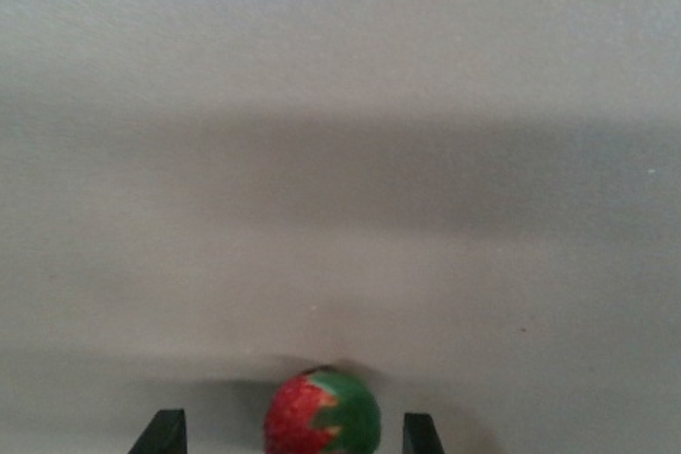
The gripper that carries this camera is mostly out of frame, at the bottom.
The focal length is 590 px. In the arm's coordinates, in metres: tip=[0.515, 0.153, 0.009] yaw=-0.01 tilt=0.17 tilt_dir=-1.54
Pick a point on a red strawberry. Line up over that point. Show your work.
Red strawberry: at (323, 414)
Spot straight below the gripper: (297, 441)
Error right in the image ≈ 0.007 m
Error up in the image ≈ 0.013 m
Image right, in the arm's axes = (cos(yaw), sin(yaw)) = (cos(-0.01), sin(-0.01)) = (1.000, -0.010)
Image up, in the arm's axes = (-sin(yaw), cos(yaw)) = (0.010, 1.000)
Move = error right · image right + error up · image up = 0.007 · (1.000, -0.010) + 0.013 · (0.010, 1.000) = (0.007, 0.013) m
Goal = tip + move = (0.515, 0.153) + (0.007, 0.013) = (0.522, 0.166) m
Distance to move = √(0.007² + 0.013²) = 0.015 m
Lined up before moving (within 0.02 m)? 0.015 < 0.02, so yes
